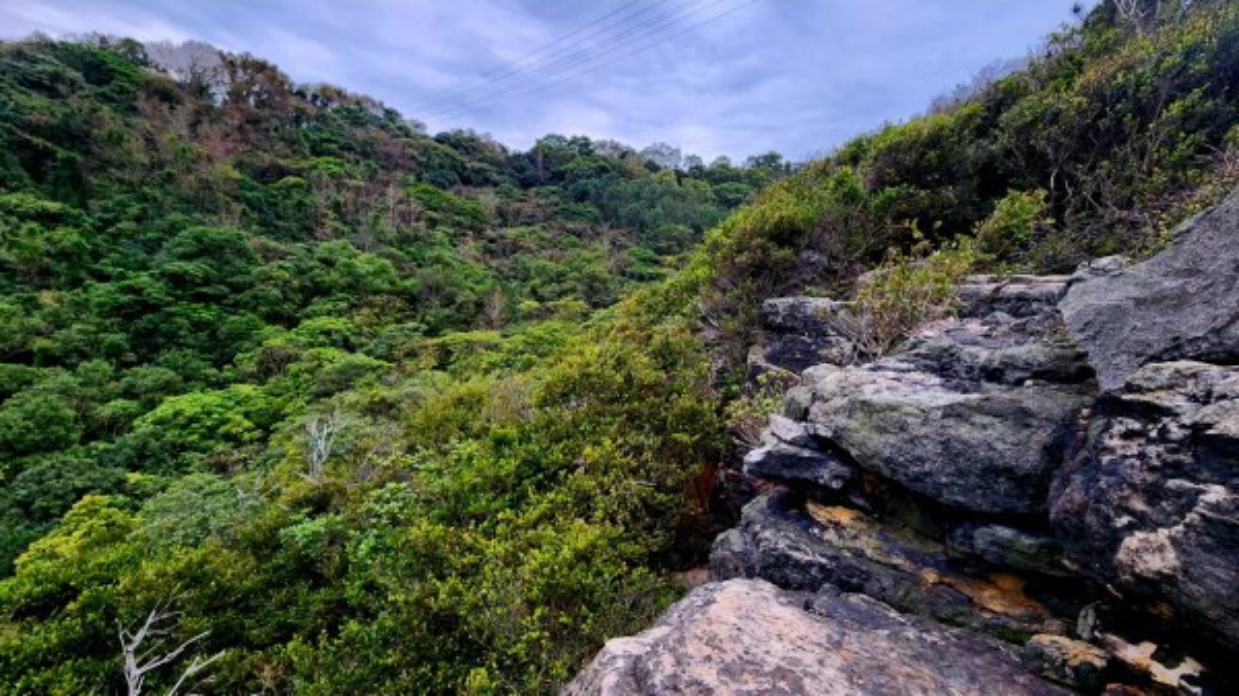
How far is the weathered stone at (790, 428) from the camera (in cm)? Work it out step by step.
Edge pixels: (767, 425), (816, 444)
Actual size ≈ 35.5 cm
Size in the image = sqrt((816 - 767)^2 + (444 - 425)^2) = 53 px
Focal length ≈ 540 px
Depth = focal length * actual size / size in the image = 540 * 35.5 / 53 = 361.7 cm
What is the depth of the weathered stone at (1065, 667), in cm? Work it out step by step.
Edge pixels: (1022, 649), (1104, 678)
Actual size ≈ 35.8 cm
Size in the image = sqrt((1104 - 1022)^2 + (678 - 649)^2) = 87 px
Depth = focal length * actual size / size in the image = 540 * 35.8 / 87 = 222.2 cm
